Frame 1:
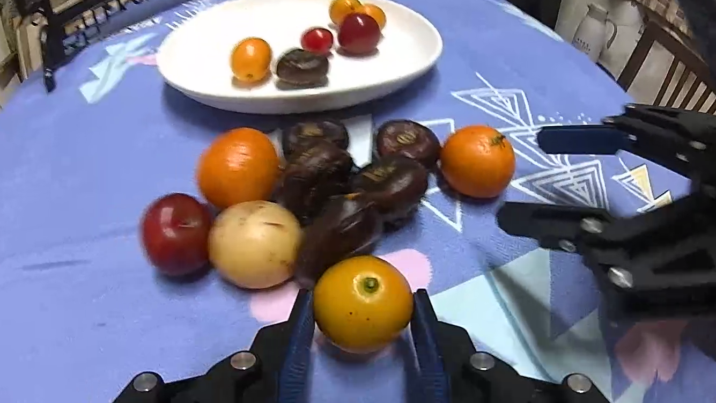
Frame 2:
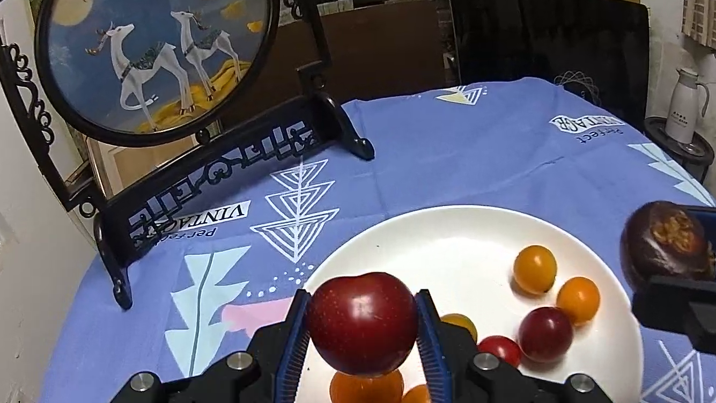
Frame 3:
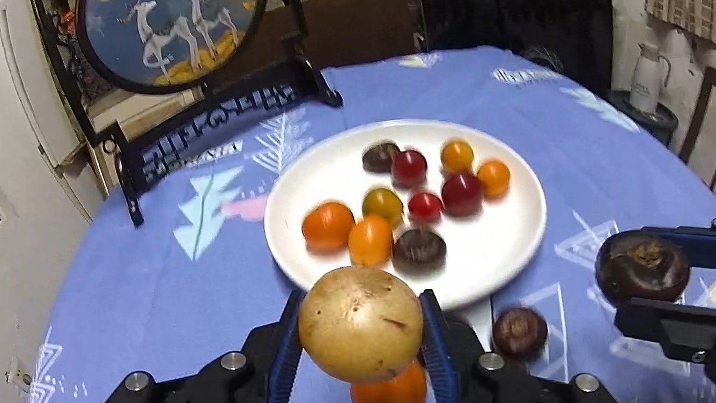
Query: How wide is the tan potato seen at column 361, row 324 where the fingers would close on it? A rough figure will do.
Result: ~40 millimeters
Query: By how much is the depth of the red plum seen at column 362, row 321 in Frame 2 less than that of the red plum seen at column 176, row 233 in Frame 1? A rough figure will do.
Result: 32 millimeters
